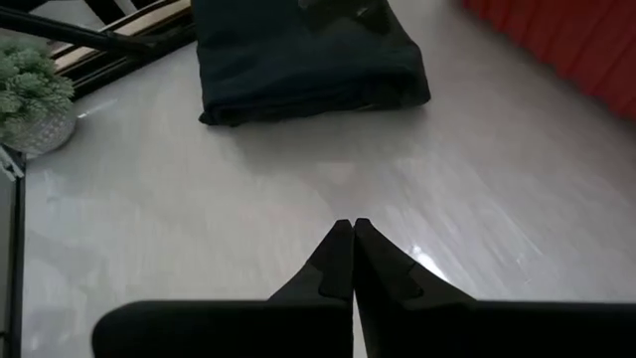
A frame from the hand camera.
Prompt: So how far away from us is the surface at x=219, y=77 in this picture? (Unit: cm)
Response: Approximately 38.0 cm.

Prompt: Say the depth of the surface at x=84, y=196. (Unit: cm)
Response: 41.9 cm, roughly.

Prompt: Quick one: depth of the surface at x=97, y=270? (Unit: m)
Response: Roughly 0.361 m from the viewpoint.

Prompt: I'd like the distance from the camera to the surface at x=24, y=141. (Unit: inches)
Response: Roughly 16.7 in.

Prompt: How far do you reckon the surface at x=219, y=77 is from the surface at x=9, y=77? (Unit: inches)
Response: Approximately 10.1 in.

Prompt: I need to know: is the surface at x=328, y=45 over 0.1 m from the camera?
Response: yes

